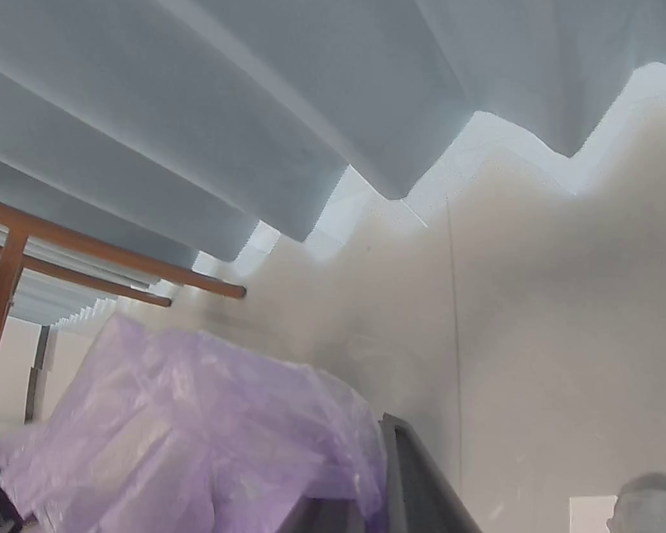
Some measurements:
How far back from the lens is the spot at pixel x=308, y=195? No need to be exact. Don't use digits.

forty-eight centimetres

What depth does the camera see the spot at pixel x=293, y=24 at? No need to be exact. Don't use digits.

twenty-three centimetres

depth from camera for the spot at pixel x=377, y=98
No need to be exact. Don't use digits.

thirty centimetres

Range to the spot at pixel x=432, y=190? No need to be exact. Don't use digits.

forty-three centimetres

